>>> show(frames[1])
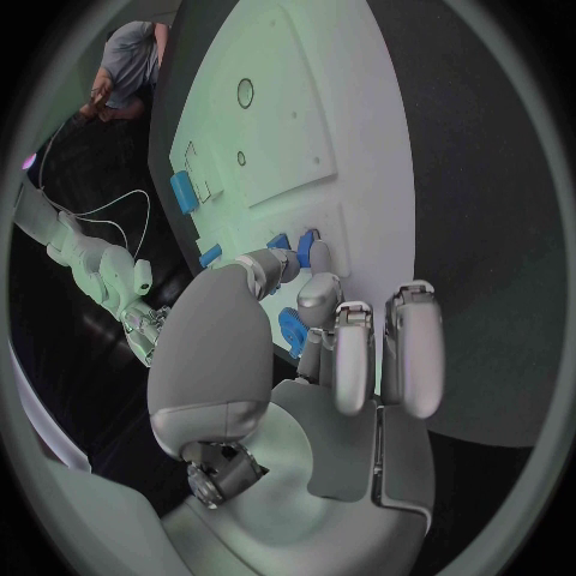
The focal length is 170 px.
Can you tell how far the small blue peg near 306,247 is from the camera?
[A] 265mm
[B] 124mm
B
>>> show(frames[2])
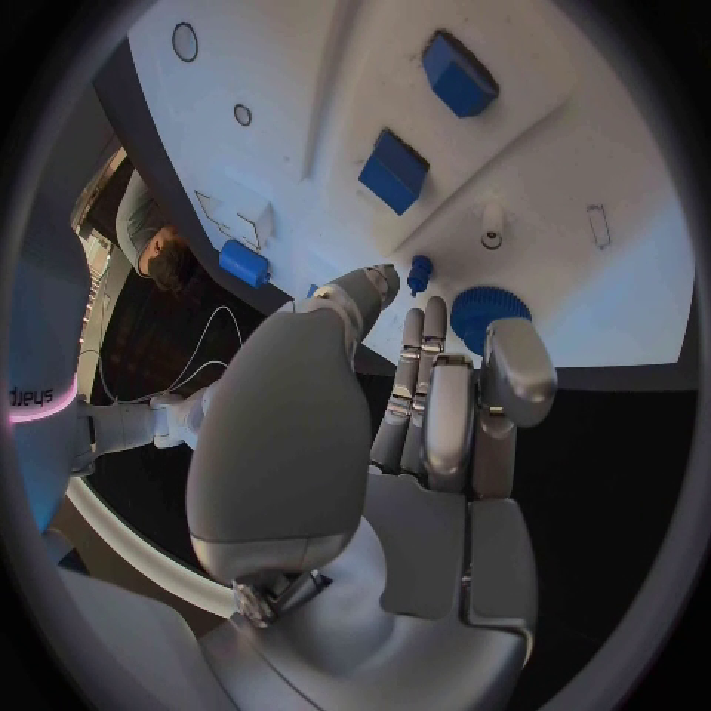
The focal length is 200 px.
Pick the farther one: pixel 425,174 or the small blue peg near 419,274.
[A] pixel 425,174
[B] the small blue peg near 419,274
B
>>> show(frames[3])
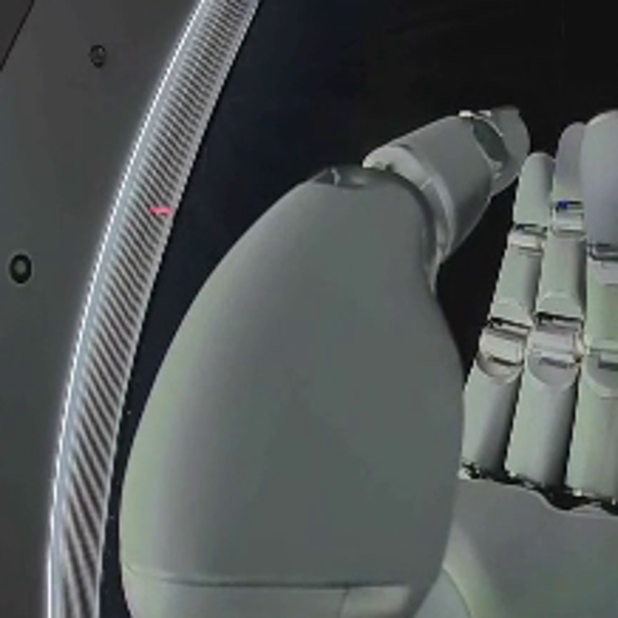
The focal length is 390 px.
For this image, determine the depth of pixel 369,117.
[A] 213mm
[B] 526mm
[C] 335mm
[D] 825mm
D
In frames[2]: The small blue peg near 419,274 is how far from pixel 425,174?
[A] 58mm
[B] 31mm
A
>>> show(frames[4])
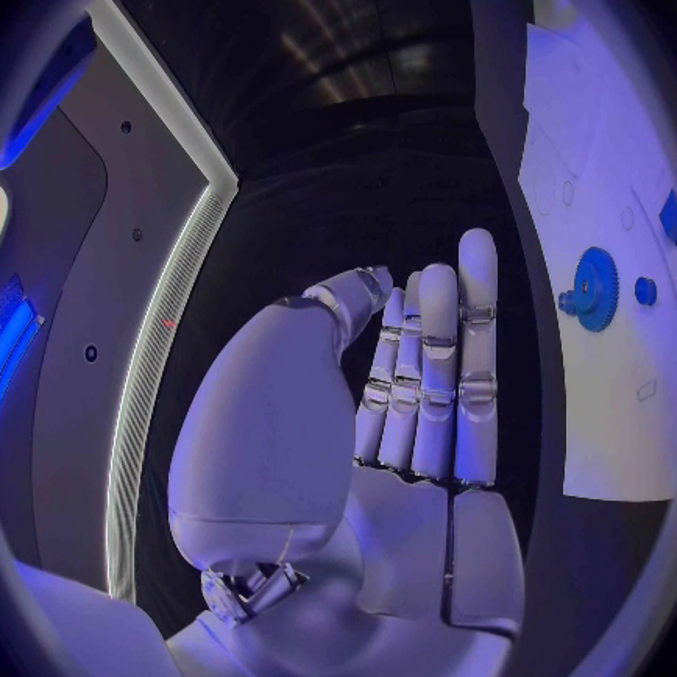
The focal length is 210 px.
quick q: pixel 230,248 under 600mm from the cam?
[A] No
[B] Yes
A
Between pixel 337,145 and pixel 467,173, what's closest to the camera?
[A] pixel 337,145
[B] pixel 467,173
B
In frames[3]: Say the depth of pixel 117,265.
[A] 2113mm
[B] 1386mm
B
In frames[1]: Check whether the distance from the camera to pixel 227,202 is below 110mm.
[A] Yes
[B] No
B
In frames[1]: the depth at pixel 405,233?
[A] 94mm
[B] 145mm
A
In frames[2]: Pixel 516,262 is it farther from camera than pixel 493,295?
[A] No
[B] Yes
A
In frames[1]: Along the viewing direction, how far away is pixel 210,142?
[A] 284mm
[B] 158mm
B
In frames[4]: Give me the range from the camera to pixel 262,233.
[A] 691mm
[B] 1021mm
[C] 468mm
B
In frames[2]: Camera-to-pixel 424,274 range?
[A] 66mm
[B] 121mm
B
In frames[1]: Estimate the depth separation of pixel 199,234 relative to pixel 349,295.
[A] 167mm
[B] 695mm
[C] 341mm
A
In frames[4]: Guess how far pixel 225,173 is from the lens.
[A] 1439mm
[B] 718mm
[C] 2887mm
A
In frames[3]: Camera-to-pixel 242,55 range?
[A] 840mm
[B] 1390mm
B
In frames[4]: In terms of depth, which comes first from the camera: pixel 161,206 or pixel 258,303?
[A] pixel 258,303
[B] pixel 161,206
A
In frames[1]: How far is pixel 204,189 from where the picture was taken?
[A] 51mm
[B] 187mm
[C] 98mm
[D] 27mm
B
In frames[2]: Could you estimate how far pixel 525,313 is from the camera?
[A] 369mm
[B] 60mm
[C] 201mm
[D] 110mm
D
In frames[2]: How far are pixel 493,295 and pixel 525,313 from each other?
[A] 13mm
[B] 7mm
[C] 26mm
C
